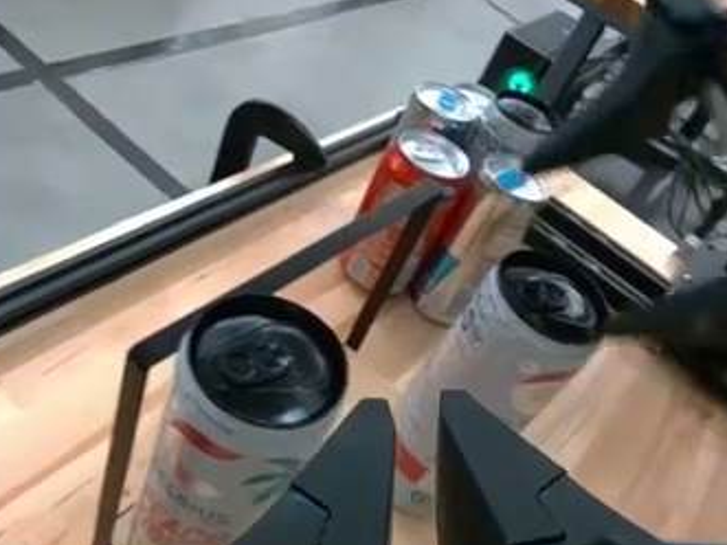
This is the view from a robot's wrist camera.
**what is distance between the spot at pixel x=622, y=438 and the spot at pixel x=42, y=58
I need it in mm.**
2096mm

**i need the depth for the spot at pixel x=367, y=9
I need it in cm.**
327.0cm

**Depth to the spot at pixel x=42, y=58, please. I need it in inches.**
83.5in

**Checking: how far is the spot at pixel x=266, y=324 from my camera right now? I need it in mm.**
238mm

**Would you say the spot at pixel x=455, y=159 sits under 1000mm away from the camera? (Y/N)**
Y

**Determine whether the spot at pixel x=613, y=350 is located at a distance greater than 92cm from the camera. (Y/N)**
N

